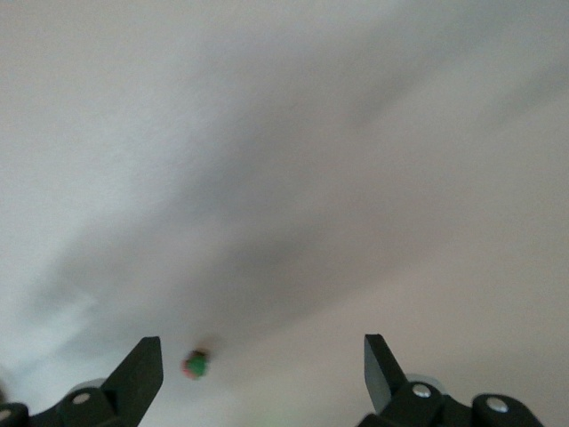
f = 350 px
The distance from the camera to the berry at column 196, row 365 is 437 millimeters.
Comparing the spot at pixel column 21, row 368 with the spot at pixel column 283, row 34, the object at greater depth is the spot at pixel column 21, row 368.
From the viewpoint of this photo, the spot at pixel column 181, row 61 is 263 millimeters away.
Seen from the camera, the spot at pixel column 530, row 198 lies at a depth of 282 millimeters.
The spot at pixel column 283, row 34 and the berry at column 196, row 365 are 390 millimeters apart.
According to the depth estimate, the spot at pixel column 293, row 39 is 244 millimeters from the camera.
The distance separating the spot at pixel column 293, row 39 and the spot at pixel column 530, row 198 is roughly 229 millimeters.
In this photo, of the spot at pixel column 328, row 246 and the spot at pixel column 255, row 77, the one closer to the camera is the spot at pixel column 255, row 77.
